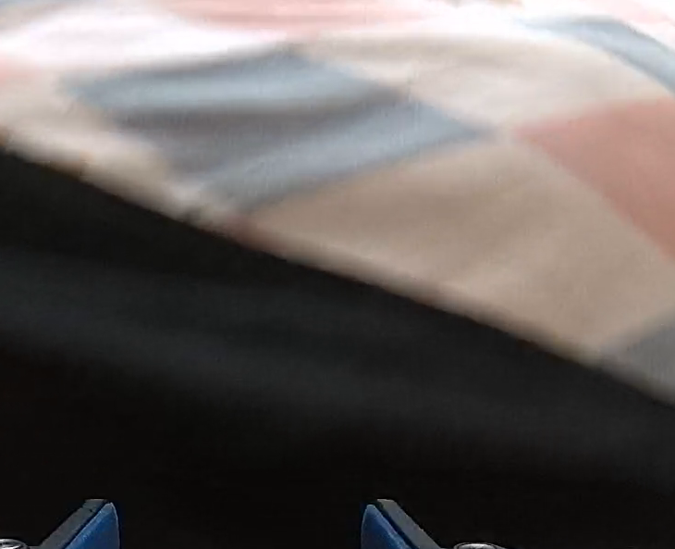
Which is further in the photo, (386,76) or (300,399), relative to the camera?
(386,76)

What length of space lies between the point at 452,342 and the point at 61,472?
0.146 m

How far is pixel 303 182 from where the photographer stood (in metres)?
0.291

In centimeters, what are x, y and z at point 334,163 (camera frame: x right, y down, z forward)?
(-0.1, -4.9, 29.9)

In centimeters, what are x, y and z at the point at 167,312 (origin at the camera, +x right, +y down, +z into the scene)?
(-5.9, 1.3, 23.5)

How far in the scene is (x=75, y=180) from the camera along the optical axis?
0.267 meters

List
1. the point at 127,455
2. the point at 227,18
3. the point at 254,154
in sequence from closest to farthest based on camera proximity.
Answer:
1. the point at 127,455
2. the point at 254,154
3. the point at 227,18

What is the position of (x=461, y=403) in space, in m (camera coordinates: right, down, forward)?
(0.044, 0.044, 0.236)

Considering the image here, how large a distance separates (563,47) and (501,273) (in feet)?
0.551

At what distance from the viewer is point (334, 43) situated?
0.357 metres

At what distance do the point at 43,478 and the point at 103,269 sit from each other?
0.083 metres

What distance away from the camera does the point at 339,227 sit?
0.282 m

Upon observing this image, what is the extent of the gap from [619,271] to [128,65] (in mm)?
252

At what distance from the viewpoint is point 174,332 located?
0.229 meters

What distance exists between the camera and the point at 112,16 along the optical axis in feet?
1.172

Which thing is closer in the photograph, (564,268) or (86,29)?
(564,268)

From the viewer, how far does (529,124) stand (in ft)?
1.055

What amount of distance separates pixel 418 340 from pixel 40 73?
0.222 m

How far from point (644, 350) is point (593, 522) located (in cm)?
9.2

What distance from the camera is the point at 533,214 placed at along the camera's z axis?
0.297 meters

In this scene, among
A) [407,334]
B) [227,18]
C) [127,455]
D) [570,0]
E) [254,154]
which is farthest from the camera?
[570,0]

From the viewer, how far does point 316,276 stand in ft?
0.859

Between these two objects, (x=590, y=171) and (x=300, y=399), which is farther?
(x=590, y=171)
